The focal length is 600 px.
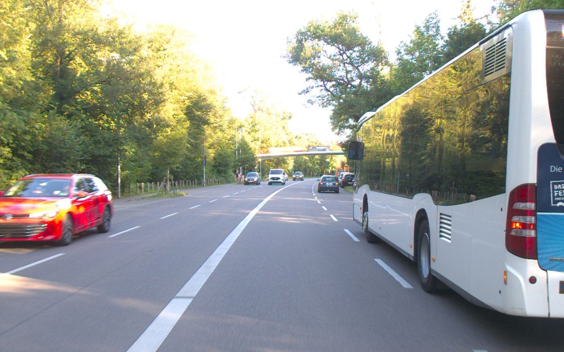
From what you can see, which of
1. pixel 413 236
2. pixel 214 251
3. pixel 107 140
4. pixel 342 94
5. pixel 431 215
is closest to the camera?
pixel 431 215

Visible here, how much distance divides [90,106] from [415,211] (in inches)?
1166

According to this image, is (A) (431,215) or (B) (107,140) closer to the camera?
(A) (431,215)

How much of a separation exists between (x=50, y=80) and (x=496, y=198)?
31.6 m

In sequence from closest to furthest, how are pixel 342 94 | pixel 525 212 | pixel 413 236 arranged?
pixel 525 212
pixel 413 236
pixel 342 94

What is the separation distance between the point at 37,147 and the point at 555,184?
27.6 meters

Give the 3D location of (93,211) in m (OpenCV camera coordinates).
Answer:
(-4.51, 0.81, 14.50)

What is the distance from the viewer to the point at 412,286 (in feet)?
27.7

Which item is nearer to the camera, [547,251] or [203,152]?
[547,251]

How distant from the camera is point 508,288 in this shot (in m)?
5.14

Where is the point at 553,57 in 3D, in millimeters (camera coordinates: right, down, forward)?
(1979, -826, 4361)

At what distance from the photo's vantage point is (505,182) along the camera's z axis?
520 cm

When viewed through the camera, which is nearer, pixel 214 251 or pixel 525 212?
pixel 525 212

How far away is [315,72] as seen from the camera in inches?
2182

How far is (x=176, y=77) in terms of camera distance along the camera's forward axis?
208ft

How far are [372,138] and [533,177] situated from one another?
30.5 feet

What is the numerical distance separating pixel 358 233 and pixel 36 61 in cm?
2246

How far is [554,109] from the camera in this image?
4315 mm

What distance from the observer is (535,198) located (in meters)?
4.62

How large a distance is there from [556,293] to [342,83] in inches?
2112

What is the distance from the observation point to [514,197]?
5.02 metres

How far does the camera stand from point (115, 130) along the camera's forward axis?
3649cm

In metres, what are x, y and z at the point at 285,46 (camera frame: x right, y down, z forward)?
(0.31, -11.74, 57.45)
